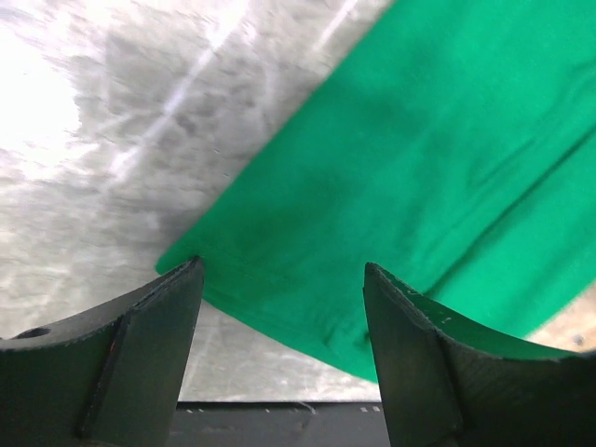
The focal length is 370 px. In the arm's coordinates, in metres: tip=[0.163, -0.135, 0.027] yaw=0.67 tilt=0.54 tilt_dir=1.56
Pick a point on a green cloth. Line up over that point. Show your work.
Green cloth: pixel (438, 162)
Spot straight below the gripper: (269, 248)
Error right in the image ≈ 0.079 m
Error up in the image ≈ 0.034 m
Image right, in the arm's axes = (cos(yaw), sin(yaw)) = (cos(0.67), sin(0.67)) = (0.784, 0.621)
Image up, in the arm's axes = (-sin(yaw), cos(yaw)) = (-0.621, 0.784)
Move = error right × image right + error up × image up = 0.079 × (0.784, 0.621) + 0.034 × (-0.621, 0.784) = (0.041, 0.076) m
Goal = tip + move = (0.163, -0.135) + (0.041, 0.076) = (0.204, -0.059) m
Distance to move = √(0.041² + 0.076²) = 0.086 m
Already lined up (within 0.02 m)? 0.086 ≥ 0.02, so no
